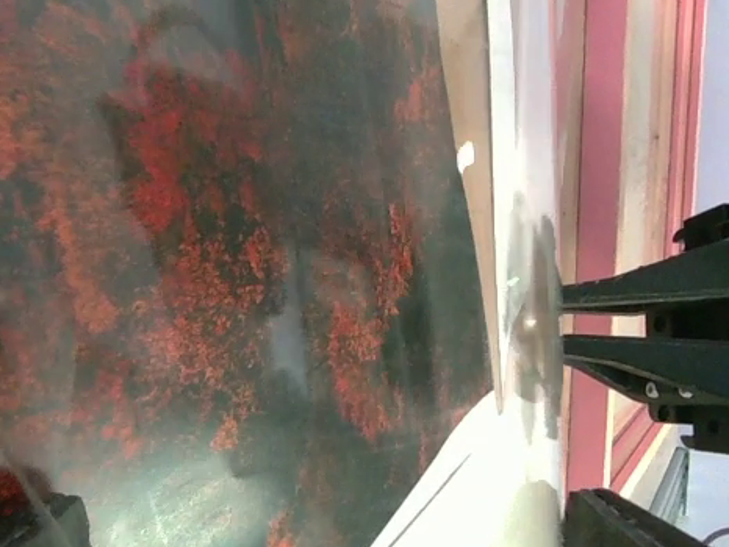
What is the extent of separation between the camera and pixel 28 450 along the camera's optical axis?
0.086m

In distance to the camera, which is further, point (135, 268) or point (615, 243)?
point (615, 243)

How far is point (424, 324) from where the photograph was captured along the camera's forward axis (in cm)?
19.1

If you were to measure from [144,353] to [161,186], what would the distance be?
0.029m

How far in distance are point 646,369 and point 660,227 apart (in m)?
0.409

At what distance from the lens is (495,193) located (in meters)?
0.236

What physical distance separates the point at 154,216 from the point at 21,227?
2.4cm

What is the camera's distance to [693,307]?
0.858 ft

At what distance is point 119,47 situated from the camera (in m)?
0.098

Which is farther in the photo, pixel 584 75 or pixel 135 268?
pixel 584 75

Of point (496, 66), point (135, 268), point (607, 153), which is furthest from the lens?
point (607, 153)

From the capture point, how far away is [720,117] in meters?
0.794

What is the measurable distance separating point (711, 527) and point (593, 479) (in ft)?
2.231

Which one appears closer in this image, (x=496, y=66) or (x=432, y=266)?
(x=432, y=266)

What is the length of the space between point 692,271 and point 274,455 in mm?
184

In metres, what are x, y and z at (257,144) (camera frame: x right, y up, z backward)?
(-0.022, 0.026, -0.126)

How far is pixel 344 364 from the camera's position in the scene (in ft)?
0.508

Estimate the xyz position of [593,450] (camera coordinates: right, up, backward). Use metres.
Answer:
(0.131, -0.102, -0.354)

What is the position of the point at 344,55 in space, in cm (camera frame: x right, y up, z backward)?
(-0.5, 5.3, -15.1)

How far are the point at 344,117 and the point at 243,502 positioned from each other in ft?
0.303

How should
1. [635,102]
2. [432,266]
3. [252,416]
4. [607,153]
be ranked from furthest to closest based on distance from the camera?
1. [635,102]
2. [607,153]
3. [432,266]
4. [252,416]

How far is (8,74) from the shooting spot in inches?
3.27

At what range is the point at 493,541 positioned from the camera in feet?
0.842
